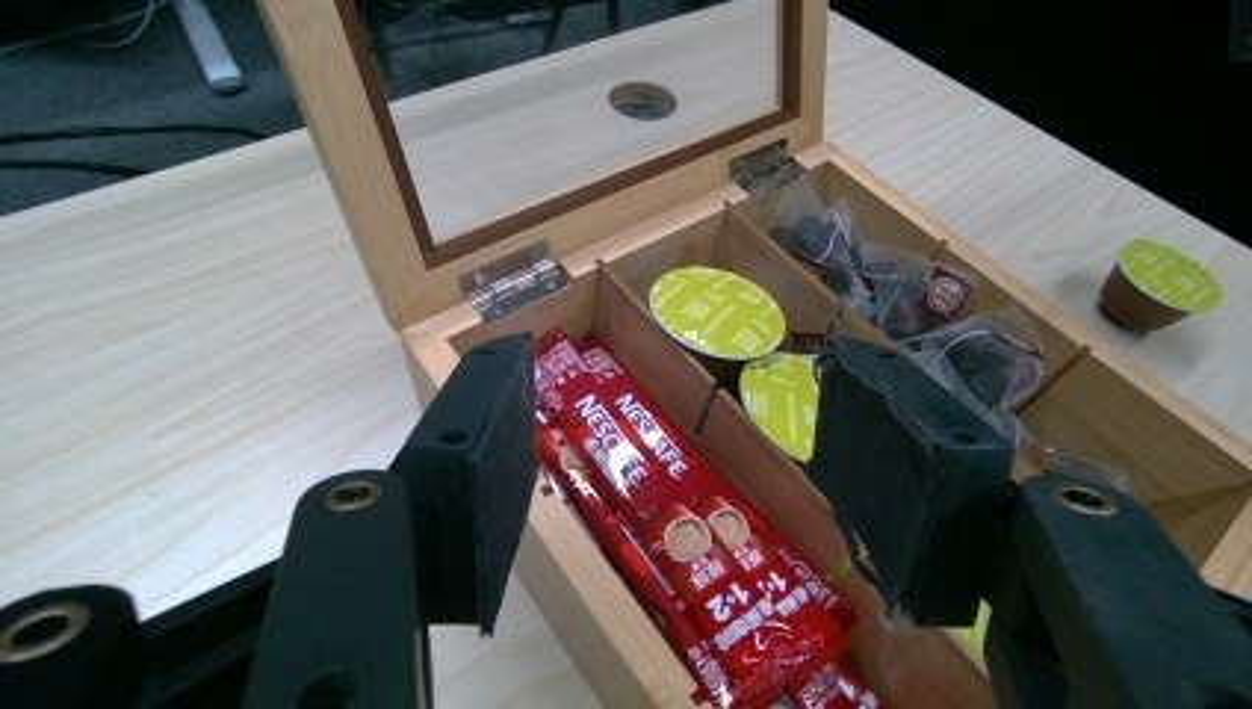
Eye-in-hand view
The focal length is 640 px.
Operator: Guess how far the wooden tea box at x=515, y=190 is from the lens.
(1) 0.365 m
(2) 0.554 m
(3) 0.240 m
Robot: 3
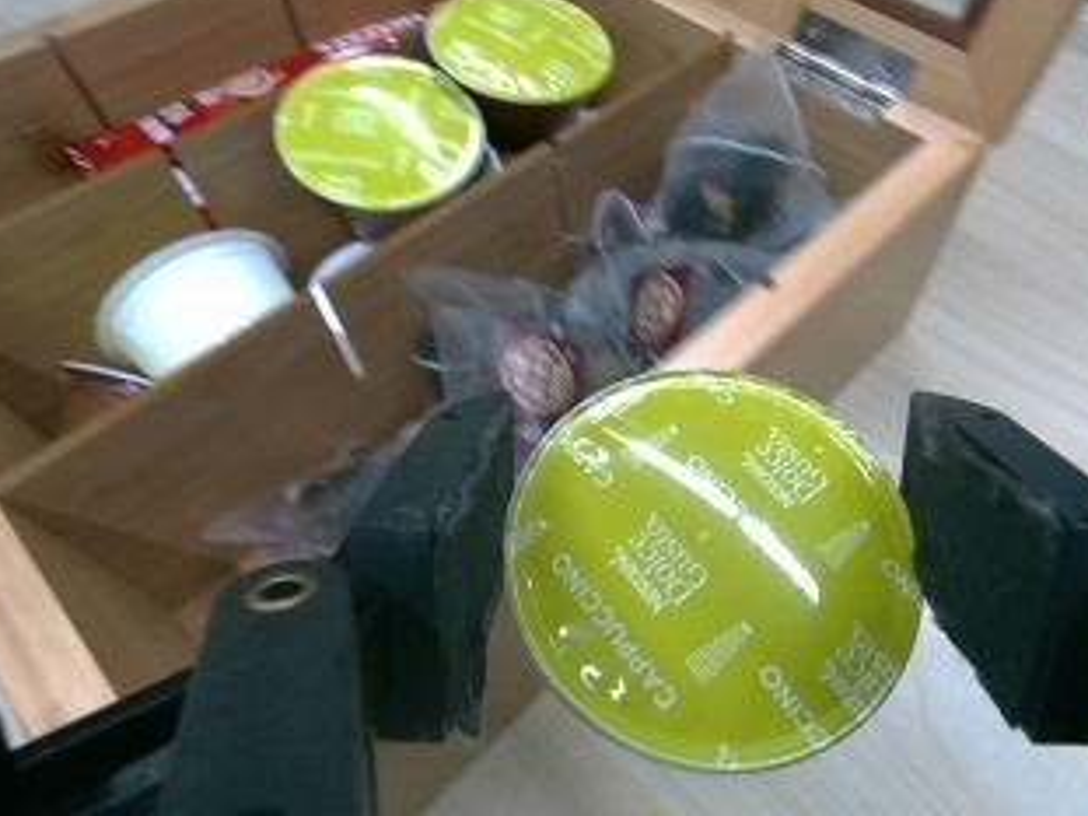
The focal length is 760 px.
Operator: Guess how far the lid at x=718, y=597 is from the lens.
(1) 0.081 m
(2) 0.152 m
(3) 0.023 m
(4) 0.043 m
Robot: 1
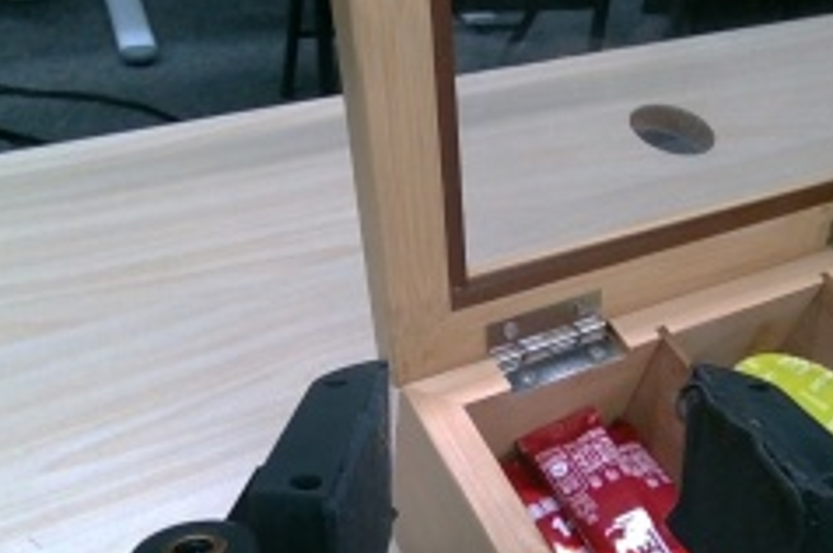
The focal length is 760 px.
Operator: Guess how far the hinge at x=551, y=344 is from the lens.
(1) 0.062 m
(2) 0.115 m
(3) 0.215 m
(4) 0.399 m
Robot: 3
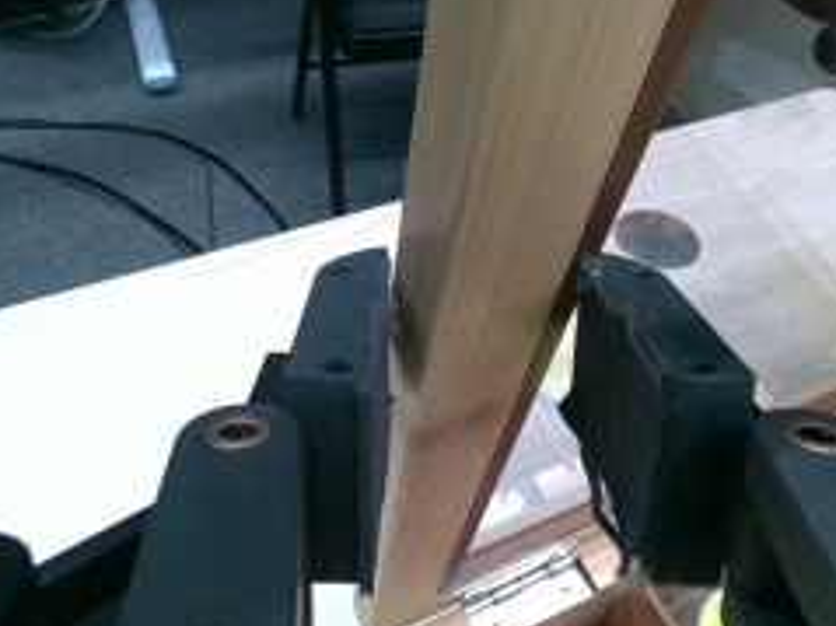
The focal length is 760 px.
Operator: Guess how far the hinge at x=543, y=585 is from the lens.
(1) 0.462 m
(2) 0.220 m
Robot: 2
